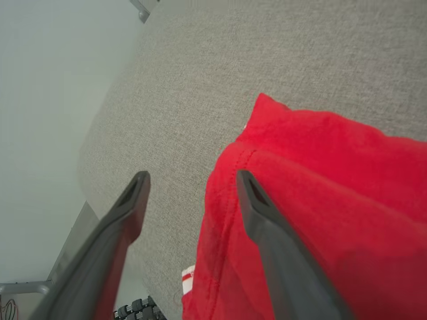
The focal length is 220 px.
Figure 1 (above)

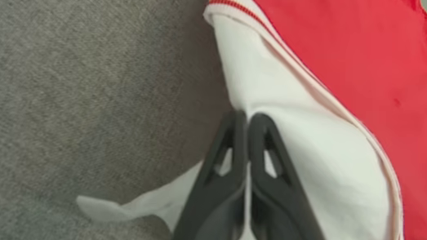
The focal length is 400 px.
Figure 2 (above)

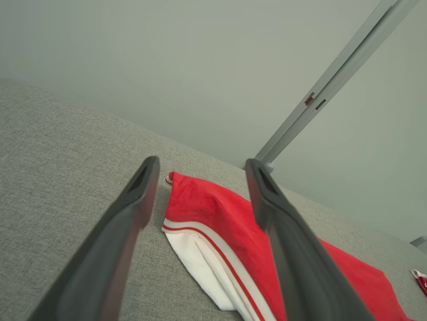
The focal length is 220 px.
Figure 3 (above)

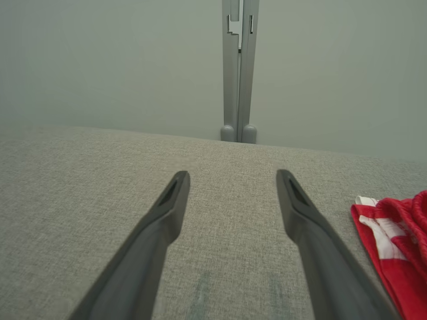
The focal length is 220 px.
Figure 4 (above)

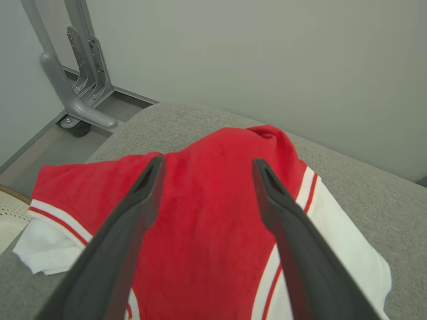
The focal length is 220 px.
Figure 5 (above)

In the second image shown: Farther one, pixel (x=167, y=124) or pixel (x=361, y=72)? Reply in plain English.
Of the pair pixel (x=167, y=124) and pixel (x=361, y=72), the one farther out is pixel (x=361, y=72).
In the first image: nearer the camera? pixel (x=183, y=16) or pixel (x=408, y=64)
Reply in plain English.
From the camera's viewpoint, the closer of pixel (x=183, y=16) and pixel (x=408, y=64) is pixel (x=408, y=64).
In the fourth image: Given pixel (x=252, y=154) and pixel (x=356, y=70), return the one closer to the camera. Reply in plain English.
Of pixel (x=252, y=154) and pixel (x=356, y=70), the one in front from the camera's view is pixel (x=252, y=154).
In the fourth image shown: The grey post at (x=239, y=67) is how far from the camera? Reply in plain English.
The distance from the camera to the grey post at (x=239, y=67) is 0.493 meters.
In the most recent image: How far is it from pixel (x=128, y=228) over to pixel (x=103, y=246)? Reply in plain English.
Going straight from pixel (x=128, y=228) to pixel (x=103, y=246) covers 0.010 meters.
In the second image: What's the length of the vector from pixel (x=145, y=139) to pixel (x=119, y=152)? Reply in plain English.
distance from pixel (x=145, y=139) to pixel (x=119, y=152) is roughly 0.011 meters
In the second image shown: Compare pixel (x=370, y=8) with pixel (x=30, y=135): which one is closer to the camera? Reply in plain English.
Of pixel (x=370, y=8) and pixel (x=30, y=135), nearest the camera position is pixel (x=30, y=135).
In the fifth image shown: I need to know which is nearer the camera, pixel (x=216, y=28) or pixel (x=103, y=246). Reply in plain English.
Between pixel (x=216, y=28) and pixel (x=103, y=246), the one closer to the camera is pixel (x=103, y=246).
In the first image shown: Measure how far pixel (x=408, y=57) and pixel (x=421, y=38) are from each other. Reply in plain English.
Taking depth into account, pixel (x=408, y=57) and pixel (x=421, y=38) are 0.010 meters apart.
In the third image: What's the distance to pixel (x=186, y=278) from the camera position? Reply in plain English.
The range from the camera to pixel (x=186, y=278) is 0.186 meters.
